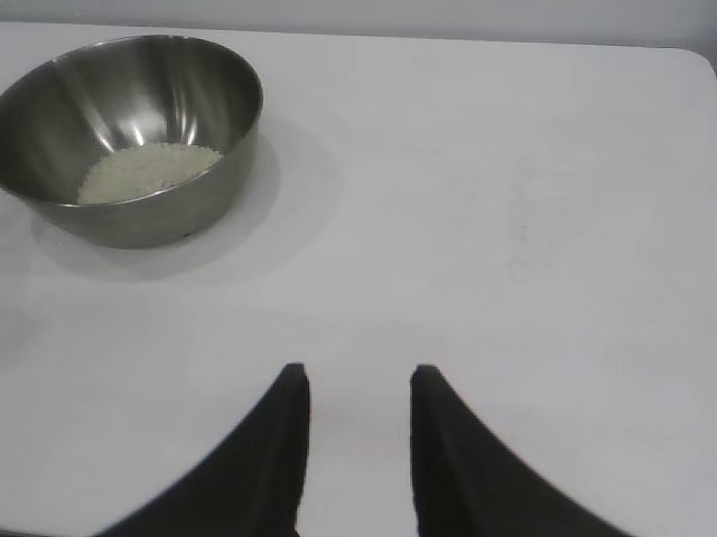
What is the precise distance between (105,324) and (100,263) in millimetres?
46

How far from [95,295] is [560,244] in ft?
0.88

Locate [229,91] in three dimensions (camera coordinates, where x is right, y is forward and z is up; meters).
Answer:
(-0.089, 0.385, 0.110)

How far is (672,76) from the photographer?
455 mm

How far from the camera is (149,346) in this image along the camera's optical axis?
30.1 cm

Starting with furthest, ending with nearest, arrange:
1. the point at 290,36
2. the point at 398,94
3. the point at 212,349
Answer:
1. the point at 290,36
2. the point at 398,94
3. the point at 212,349

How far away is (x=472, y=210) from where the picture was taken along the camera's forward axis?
0.36 meters

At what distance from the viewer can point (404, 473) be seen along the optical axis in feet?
0.84

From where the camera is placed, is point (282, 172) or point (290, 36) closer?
point (282, 172)

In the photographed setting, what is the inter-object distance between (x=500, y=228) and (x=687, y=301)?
4.21 inches

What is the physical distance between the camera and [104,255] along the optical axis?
1.126 feet

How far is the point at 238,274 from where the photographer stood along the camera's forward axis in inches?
13.05

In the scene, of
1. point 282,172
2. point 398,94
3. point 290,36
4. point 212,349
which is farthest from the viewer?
point 290,36

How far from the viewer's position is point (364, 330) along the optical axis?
304 mm

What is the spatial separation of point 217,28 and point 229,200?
1.016ft

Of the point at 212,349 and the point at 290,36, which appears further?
the point at 290,36

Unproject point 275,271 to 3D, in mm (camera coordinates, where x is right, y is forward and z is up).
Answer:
(-51, 333, -9)

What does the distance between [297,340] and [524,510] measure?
0.24m

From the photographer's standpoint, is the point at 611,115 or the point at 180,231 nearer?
the point at 180,231

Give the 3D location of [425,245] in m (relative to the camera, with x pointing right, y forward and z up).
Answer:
(0.038, 0.343, 0.006)

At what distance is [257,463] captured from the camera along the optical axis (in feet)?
0.27

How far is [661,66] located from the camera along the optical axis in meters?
0.47

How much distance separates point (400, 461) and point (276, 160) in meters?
0.23
